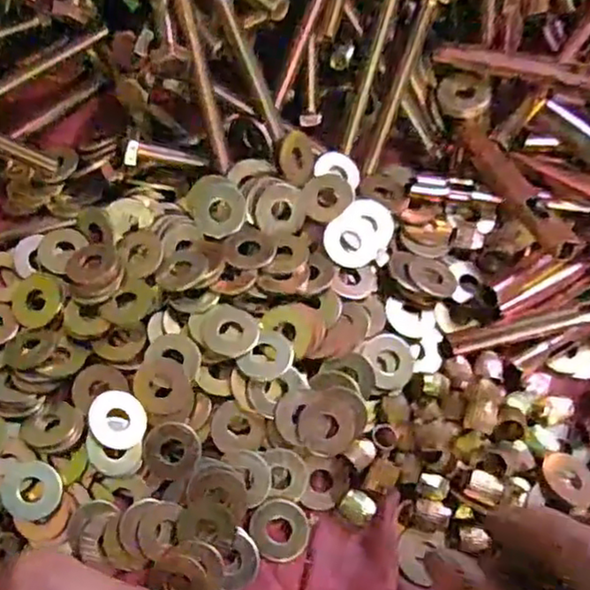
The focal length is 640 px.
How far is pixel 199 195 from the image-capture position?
12.18 inches

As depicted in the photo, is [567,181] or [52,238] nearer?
[52,238]

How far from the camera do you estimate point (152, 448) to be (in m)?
0.259

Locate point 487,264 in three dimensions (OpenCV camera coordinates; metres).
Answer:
(0.087, -0.011, 0.340)

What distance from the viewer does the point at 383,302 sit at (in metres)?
0.309

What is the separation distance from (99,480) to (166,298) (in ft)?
0.284

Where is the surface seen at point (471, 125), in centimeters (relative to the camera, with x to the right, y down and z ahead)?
(8.1, -7.9, 35.6)

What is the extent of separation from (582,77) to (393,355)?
0.532 feet

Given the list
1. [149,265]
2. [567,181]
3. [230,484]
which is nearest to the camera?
[230,484]

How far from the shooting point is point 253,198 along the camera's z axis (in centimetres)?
31.2

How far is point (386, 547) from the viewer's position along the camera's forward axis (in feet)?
0.874

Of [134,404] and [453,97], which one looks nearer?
[134,404]

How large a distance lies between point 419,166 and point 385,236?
0.055 m

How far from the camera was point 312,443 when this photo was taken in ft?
0.892

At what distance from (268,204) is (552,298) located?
13.7 centimetres

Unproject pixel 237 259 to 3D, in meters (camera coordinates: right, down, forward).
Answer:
(-0.028, -0.015, 0.297)

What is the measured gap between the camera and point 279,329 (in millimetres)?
285

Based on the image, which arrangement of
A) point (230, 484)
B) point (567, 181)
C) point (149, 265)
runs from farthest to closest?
point (567, 181)
point (149, 265)
point (230, 484)

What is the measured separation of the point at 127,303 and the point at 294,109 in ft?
0.445

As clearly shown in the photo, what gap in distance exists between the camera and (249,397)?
10.68 inches

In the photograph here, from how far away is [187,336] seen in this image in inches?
10.93

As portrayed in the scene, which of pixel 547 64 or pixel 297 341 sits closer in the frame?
pixel 297 341
